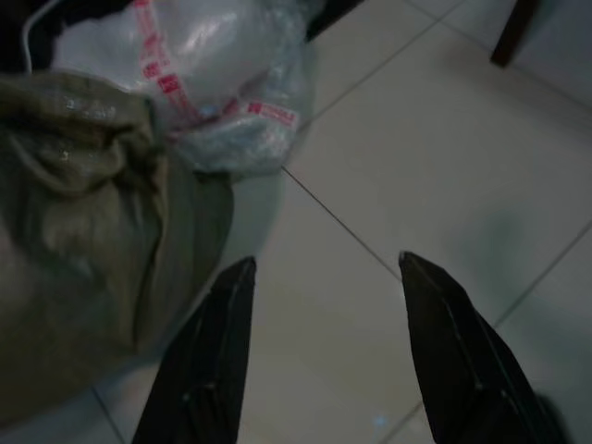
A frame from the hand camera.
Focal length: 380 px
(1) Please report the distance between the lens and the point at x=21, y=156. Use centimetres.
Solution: Approximately 43.3 centimetres.
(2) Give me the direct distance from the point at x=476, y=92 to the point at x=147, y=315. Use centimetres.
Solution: Approximately 81.7 centimetres.
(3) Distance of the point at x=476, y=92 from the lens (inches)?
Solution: Approximately 33.7 inches.
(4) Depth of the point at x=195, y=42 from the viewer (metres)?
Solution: Approximately 0.628 metres.
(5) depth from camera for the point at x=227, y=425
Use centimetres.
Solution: Approximately 7.3 centimetres.
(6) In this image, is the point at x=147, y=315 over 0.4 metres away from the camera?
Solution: Yep.
